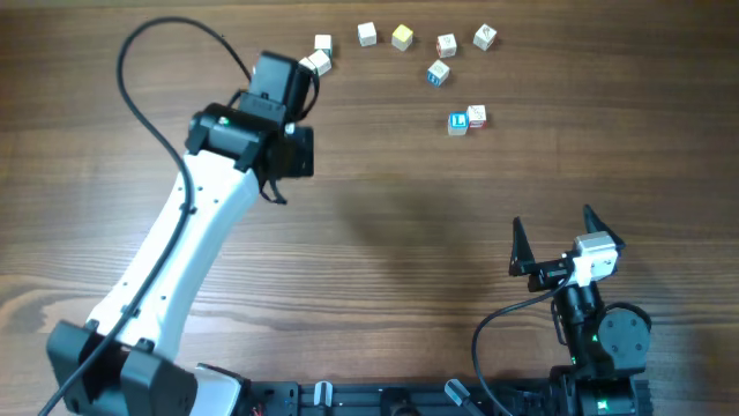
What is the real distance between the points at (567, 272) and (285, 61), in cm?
43.3
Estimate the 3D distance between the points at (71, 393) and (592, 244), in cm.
64.4
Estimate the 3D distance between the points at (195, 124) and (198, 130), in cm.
0.7
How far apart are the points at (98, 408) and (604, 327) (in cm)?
50.9
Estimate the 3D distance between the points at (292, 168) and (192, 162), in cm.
21.0
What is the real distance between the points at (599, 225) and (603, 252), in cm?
3.7
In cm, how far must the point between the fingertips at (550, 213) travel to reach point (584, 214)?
4.9
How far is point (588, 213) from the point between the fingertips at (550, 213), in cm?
5.0
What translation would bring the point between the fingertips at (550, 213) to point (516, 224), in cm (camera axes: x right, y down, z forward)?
-5.1, 1.6, -1.3
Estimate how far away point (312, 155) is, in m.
0.67
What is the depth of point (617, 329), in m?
0.58
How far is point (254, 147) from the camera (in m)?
0.48
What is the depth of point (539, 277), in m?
0.68
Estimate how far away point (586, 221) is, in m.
0.74
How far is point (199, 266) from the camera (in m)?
0.45
